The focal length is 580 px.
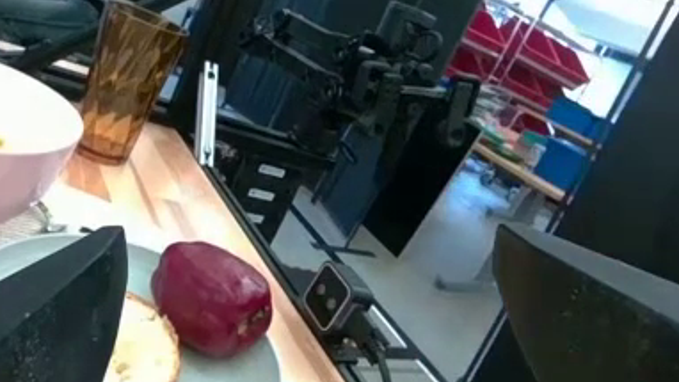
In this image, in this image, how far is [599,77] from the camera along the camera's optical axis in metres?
4.176

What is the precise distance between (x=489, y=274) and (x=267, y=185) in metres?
2.929

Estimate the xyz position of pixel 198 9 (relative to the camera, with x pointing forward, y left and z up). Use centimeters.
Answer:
(76.5, 19.5, 25.1)

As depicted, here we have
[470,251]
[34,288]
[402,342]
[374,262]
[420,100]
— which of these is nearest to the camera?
[34,288]

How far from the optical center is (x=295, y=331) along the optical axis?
0.473 meters

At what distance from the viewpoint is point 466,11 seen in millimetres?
2857

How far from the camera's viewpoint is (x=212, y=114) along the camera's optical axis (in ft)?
2.458

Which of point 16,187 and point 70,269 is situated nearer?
point 70,269

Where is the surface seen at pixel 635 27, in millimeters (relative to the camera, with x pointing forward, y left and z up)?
(4155, -2001, 1126)

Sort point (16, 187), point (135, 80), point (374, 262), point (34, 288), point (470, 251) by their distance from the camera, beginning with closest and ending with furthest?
point (34, 288) < point (16, 187) < point (135, 80) < point (374, 262) < point (470, 251)

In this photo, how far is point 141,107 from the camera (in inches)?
22.56

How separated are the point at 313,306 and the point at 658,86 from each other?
62.79 inches

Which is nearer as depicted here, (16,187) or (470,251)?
(16,187)

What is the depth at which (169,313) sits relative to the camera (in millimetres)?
356

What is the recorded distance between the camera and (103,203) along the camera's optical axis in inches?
19.79

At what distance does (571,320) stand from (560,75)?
4349 millimetres

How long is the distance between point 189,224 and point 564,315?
495 mm

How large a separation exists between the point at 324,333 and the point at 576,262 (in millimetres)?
399

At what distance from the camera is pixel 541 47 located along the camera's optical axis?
4077 mm

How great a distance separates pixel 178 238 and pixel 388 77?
43.6cm

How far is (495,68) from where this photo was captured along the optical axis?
13.569ft

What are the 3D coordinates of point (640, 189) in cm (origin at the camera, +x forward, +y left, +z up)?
(176.8, -84.8, 1.0)

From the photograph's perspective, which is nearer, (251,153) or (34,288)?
(34,288)
